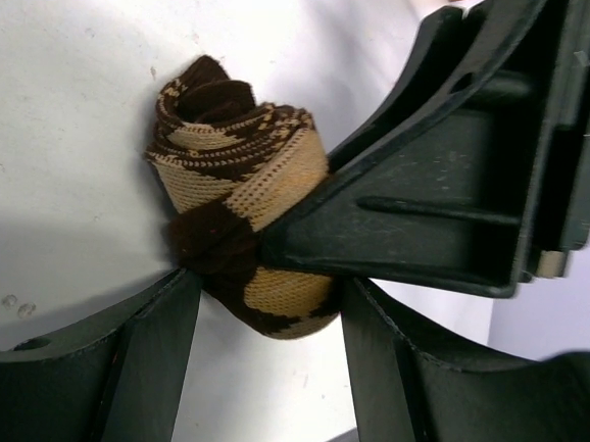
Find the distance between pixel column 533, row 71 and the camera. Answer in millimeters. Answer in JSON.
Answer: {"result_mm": 118}
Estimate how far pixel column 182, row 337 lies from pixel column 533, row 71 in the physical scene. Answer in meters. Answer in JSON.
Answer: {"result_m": 0.133}
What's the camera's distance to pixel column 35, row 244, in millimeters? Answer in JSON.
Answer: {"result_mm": 110}
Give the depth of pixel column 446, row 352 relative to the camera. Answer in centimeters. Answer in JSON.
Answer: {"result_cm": 7.2}
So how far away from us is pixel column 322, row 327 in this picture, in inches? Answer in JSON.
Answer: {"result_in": 5.9}
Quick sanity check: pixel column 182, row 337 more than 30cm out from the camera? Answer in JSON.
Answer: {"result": false}
